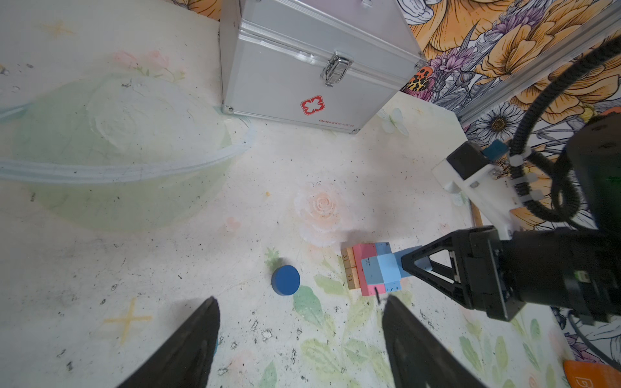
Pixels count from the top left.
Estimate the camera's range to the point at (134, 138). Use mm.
It's about 248 millimeters away.
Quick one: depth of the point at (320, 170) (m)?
That's 0.353 meters.
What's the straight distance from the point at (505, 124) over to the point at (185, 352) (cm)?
Around 91.4 centimeters.
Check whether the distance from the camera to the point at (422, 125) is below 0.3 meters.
no
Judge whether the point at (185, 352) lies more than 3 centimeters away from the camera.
yes
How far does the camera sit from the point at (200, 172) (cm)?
Roughly 26.6 centimeters.
